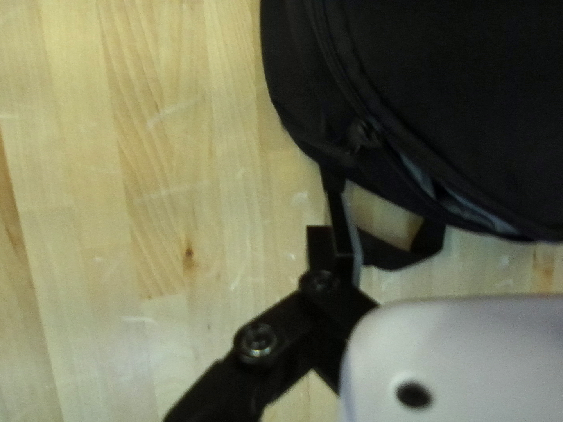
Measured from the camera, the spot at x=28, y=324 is 0.251 meters away.
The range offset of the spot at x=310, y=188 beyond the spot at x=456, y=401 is 0.223 meters.
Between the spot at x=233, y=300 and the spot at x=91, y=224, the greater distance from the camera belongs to the spot at x=233, y=300.
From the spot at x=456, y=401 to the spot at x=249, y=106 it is 0.223 meters.
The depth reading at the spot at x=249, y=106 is 0.259 meters.
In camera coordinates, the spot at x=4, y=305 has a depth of 0.245 meters.
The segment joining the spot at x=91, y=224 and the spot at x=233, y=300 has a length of 0.104 meters.
